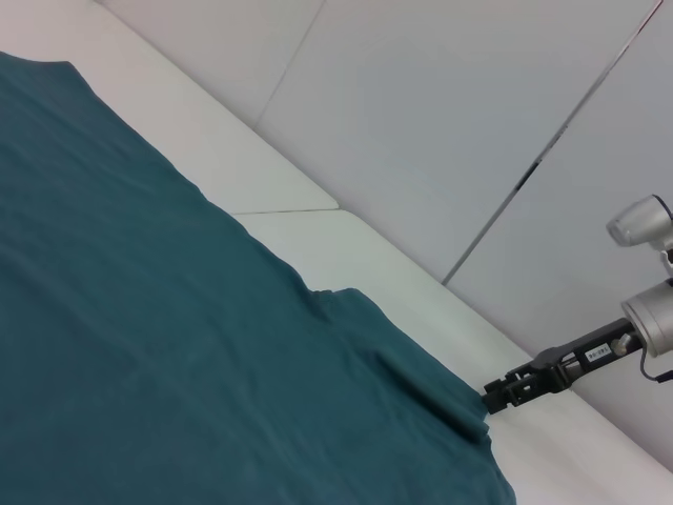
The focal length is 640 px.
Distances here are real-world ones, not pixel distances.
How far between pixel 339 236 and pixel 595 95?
0.346 meters

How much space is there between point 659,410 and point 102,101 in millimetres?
736

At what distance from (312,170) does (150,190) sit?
37.6cm

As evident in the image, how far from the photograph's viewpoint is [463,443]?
1.740ft

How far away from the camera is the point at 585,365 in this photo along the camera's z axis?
55.2 centimetres

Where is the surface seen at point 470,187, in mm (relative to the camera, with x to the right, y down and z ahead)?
(185, -90, 841)

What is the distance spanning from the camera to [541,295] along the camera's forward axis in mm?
811

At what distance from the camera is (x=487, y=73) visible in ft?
2.686

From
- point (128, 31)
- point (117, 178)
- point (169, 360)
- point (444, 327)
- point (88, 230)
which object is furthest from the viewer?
point (128, 31)

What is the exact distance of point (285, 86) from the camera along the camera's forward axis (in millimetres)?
961

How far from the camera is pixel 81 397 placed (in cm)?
34.9

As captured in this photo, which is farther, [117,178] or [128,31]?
[128,31]

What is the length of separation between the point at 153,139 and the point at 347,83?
0.312 meters

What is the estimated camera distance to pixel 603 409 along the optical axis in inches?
31.03

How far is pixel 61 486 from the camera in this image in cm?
29.8

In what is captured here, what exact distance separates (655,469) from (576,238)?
27.8 centimetres

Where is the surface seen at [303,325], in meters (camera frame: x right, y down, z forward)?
(-0.022, 0.060, 0.548)

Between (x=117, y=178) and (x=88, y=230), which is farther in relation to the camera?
(x=117, y=178)

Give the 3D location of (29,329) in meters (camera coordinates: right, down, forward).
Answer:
(-0.172, 0.042, 0.371)

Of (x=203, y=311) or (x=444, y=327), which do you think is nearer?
(x=203, y=311)

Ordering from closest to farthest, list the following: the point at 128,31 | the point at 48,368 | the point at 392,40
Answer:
the point at 48,368 < the point at 392,40 < the point at 128,31

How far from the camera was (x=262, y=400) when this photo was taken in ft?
1.419

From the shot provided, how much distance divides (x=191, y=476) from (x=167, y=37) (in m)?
0.875
